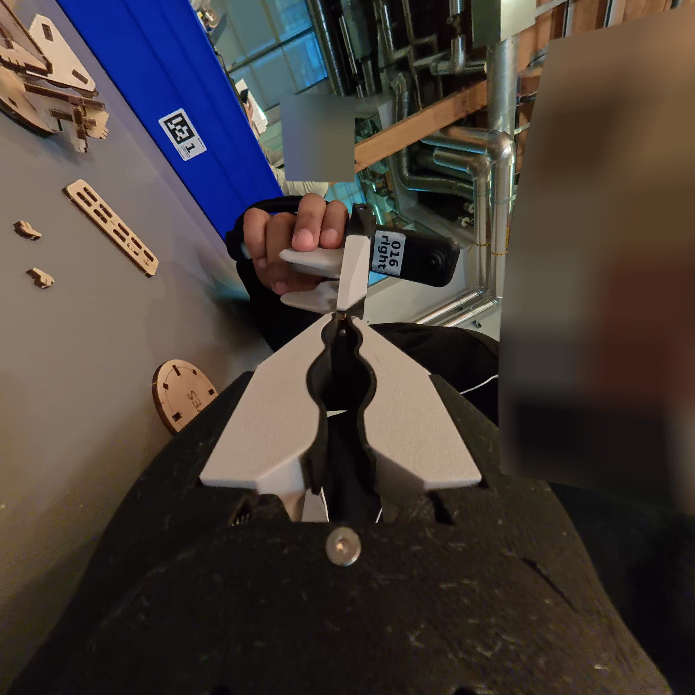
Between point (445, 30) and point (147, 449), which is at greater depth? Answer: That would be point (445, 30).
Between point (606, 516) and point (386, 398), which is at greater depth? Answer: That would be point (606, 516).
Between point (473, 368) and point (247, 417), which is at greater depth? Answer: That would be point (473, 368).
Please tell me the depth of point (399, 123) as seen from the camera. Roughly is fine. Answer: It's about 258 centimeters away.
